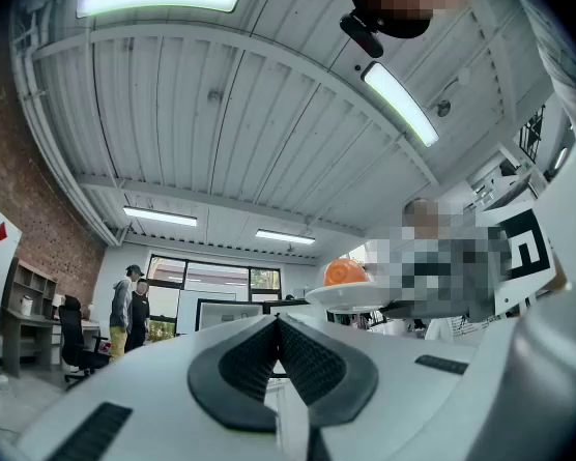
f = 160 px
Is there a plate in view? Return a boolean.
true

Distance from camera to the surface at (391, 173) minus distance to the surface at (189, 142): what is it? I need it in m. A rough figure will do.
0.7

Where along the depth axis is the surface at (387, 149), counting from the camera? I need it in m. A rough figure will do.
1.8

